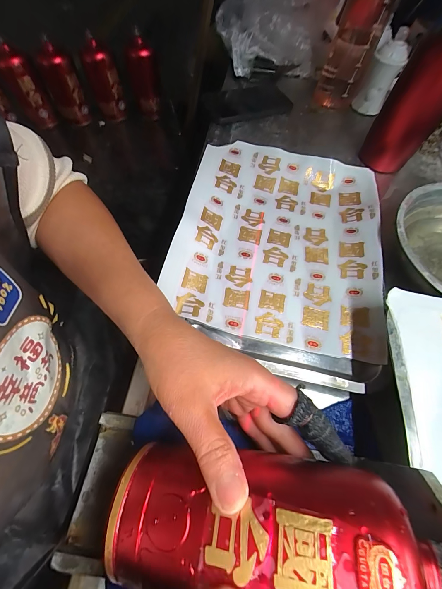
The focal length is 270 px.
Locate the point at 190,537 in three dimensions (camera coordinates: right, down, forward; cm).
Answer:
(-1.6, 12.7, 14.0)

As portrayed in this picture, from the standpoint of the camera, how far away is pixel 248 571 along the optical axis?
0.415 ft

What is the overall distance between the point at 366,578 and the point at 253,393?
0.302 ft

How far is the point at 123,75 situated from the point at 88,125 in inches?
7.11

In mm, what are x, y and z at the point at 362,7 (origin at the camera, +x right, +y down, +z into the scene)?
(234, -473, 441)

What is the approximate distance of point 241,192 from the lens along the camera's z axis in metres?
0.405

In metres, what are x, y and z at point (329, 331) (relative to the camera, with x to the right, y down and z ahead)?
(0.126, 0.043, 0.313)

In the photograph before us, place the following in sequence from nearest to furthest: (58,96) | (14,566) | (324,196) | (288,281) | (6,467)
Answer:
(6,467) → (14,566) → (288,281) → (324,196) → (58,96)

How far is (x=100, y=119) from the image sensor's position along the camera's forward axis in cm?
81.8

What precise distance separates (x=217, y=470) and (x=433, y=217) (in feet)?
1.484

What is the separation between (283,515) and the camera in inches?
5.31

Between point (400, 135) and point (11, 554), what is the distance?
0.664 m

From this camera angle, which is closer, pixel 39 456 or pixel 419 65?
pixel 39 456

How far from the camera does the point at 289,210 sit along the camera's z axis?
0.403 metres

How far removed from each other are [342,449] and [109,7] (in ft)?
3.494

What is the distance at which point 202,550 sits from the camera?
13.4 cm

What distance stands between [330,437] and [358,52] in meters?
0.643

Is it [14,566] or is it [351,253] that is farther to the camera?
[351,253]

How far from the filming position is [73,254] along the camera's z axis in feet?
0.791

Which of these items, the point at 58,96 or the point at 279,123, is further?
the point at 58,96

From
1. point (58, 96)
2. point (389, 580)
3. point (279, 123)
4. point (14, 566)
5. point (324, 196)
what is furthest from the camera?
point (58, 96)

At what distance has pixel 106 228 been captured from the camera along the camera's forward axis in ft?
0.850

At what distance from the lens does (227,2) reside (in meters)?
0.550
